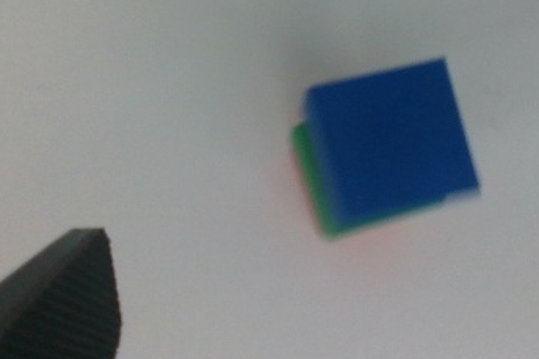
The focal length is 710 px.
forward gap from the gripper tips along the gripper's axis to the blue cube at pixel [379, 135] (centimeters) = 13.2
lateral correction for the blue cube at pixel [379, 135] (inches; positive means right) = 0.6
